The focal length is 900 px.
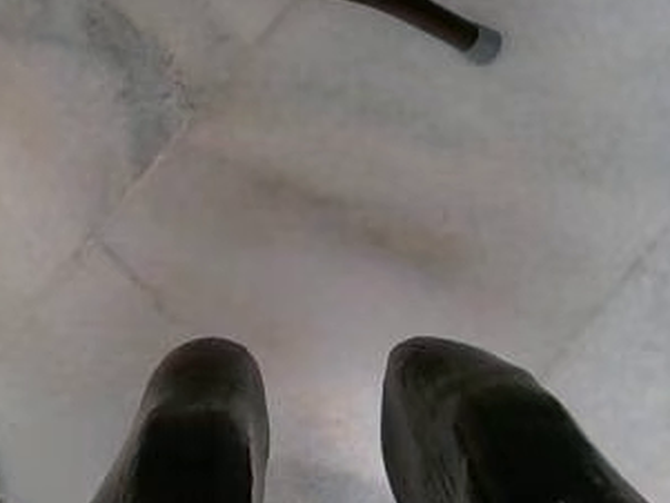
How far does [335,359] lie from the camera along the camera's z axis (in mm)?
666

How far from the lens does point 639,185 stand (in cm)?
70.1

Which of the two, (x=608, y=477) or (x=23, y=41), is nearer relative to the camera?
(x=608, y=477)

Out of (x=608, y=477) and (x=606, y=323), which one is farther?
(x=606, y=323)

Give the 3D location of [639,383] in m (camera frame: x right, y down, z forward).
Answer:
(0.219, 0.097, 0.673)

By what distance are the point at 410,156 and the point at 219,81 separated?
0.525 feet

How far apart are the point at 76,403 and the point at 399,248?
0.884 ft

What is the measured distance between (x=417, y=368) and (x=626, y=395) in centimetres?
61.9

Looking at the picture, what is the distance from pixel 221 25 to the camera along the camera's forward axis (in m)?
0.72

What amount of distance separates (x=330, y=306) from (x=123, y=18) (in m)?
0.28

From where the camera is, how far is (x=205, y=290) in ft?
2.21

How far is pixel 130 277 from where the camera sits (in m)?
0.67

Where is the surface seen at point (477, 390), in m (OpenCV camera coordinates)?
(0.012, 0.012, 0.080)

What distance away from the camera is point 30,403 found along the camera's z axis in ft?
2.14

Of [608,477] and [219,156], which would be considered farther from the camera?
[219,156]

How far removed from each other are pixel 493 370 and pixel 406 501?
18mm

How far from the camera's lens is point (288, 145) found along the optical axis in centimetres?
69.7

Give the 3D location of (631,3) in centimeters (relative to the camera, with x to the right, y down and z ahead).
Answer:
(22.5, -18.9, 73.0)

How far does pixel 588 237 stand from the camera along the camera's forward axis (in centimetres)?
69.1

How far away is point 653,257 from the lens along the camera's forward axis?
69.1 cm

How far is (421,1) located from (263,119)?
144mm
